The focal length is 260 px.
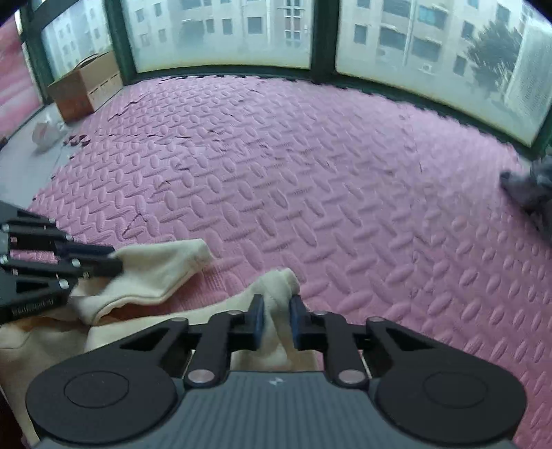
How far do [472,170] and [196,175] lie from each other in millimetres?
406

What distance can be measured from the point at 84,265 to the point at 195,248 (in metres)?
0.096

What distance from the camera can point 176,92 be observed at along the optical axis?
47.1 centimetres

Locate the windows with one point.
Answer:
(220,31)

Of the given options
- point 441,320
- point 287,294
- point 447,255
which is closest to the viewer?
point 287,294

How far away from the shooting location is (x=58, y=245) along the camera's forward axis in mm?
151

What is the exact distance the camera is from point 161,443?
3.2 cm

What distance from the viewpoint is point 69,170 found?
32.9cm

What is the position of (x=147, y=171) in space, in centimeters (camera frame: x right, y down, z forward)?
(-17.1, -9.0, 30.3)

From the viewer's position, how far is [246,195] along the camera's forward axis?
0.269 meters

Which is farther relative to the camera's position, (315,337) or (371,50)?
(371,50)

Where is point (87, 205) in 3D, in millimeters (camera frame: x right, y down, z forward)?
(-251, -45, 272)

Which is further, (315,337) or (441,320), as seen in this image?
(441,320)

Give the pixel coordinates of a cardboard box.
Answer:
(86, 86)

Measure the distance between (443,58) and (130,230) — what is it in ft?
2.134

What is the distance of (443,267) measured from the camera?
0.211 meters

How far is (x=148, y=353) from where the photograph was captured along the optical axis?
60 mm

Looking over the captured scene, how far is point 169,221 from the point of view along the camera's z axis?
249mm

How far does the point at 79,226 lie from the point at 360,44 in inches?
23.97
